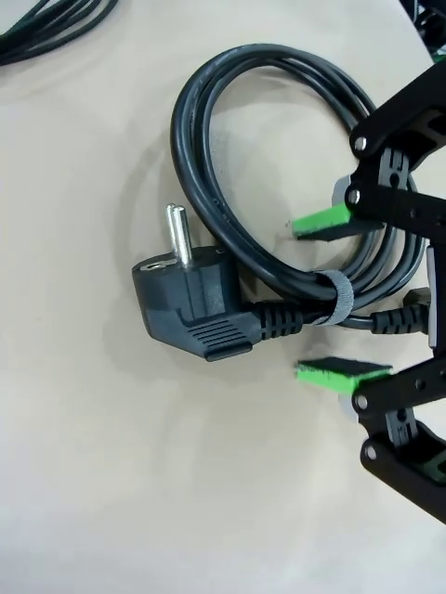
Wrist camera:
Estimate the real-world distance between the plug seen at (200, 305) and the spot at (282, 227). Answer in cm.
6.7

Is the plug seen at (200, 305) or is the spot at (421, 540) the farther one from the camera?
spot at (421, 540)

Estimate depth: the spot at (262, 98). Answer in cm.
15.8

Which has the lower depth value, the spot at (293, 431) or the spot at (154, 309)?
spot at (154, 309)

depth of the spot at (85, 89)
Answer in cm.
12.3

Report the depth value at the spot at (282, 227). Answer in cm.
15.2

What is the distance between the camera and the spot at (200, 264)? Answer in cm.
10.3

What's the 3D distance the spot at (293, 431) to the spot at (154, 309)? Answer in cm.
8.7

